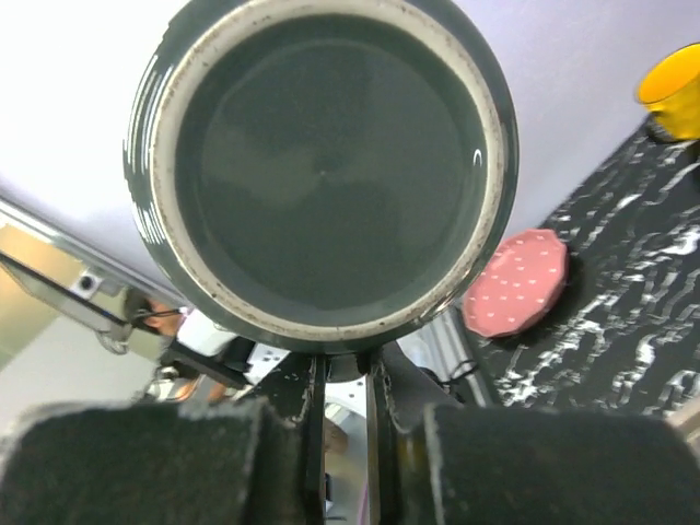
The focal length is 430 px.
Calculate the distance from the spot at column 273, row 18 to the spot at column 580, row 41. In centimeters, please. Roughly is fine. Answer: Approximately 72 cm.
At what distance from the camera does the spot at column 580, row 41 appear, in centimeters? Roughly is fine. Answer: It's roughly 63 cm from the lens.
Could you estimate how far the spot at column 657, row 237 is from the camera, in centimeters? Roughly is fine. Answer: The camera is 52 cm from the spot at column 657, row 237.
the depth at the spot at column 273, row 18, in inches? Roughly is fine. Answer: 3 in, roughly.
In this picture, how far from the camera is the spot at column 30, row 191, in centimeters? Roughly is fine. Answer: Its depth is about 72 cm.
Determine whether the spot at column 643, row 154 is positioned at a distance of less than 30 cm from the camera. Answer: No
